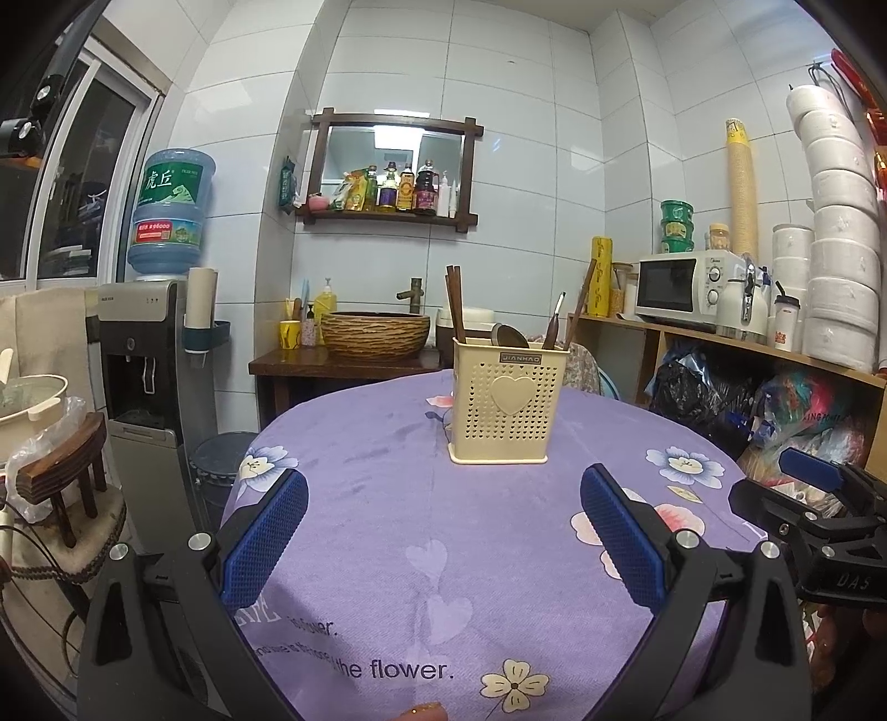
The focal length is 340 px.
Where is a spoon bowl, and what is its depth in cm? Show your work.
Pixel: (508, 335)
Edge pixels: (492, 333), (526, 339)
Size in the image = sqrt((526 - 492)**2 + (339 - 333)**2) = 35 px
True size ~ 4.3 cm
Distance from the camera = focal length * true size / size in the image = 340 * 4.3 / 35 = 41.8 cm
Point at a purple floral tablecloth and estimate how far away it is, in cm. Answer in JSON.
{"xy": [387, 499], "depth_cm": 32.9}
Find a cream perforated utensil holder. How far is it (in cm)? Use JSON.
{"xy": [508, 408], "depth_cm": 41.1}
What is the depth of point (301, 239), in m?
1.281
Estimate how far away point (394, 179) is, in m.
1.234
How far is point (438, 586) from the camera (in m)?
0.219
